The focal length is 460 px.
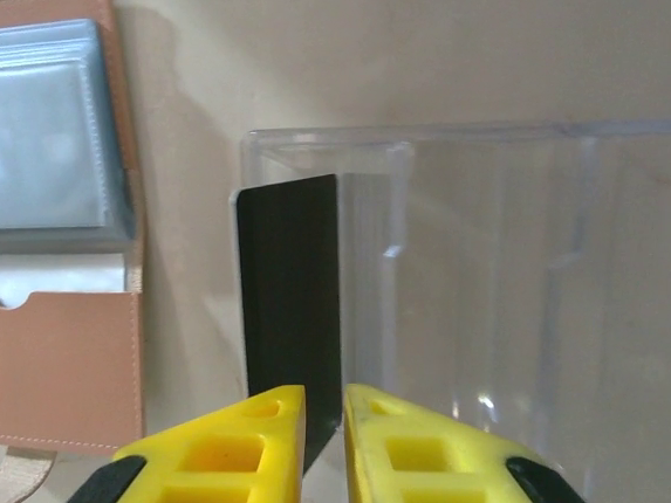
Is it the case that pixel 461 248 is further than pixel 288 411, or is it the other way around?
pixel 461 248

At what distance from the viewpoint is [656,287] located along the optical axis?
5.56 inches

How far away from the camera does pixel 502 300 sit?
0.149 metres

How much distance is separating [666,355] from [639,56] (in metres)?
0.090

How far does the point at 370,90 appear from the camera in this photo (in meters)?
0.140

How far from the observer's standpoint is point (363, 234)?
136 millimetres

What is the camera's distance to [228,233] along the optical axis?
0.158 m

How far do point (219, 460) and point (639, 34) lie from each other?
0.148 m

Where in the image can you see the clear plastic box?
(473,289)

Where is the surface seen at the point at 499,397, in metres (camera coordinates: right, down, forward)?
(0.055, 0.049, 0.157)

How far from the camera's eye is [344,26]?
0.137m

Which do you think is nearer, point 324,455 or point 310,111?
point 310,111

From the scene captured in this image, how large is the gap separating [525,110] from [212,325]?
125mm

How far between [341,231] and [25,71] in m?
0.112

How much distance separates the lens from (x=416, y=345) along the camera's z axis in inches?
6.17

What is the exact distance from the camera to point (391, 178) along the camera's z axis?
0.138 metres

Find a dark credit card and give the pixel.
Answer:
(288, 302)

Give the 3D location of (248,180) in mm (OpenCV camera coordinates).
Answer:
(-29, -24, 152)

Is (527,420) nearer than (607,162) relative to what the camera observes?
No
